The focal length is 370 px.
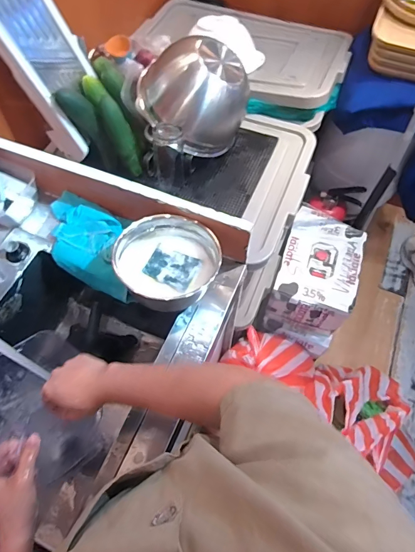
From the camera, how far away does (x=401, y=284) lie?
1.578 m

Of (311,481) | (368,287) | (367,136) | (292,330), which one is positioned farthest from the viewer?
(368,287)

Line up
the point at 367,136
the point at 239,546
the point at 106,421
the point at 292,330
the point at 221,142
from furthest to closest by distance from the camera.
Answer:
1. the point at 292,330
2. the point at 367,136
3. the point at 221,142
4. the point at 106,421
5. the point at 239,546

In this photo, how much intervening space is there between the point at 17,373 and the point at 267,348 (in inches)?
29.56

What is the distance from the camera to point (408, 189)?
125.4 cm

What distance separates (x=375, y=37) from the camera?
92.6cm

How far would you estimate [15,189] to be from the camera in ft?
2.328

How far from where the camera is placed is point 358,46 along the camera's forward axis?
3.269 feet

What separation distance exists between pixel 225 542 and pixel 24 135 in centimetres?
91.5

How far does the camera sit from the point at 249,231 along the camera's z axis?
602 mm

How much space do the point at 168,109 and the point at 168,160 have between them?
11.3cm

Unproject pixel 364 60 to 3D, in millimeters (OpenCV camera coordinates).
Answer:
(423, -582, 983)

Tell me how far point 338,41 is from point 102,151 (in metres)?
0.786

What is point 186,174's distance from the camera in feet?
2.759

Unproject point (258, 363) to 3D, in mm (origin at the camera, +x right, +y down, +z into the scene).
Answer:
(154, 264, 1102)

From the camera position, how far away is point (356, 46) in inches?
39.65

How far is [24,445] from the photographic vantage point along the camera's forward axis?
17.62 inches

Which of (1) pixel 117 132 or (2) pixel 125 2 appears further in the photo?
(2) pixel 125 2

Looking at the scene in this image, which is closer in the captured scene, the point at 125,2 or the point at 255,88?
the point at 255,88

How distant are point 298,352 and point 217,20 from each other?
99.3 centimetres

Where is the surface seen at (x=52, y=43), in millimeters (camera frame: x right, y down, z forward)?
(-309, -463, 726)

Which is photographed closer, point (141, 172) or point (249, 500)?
point (249, 500)

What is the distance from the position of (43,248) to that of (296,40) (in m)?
0.947
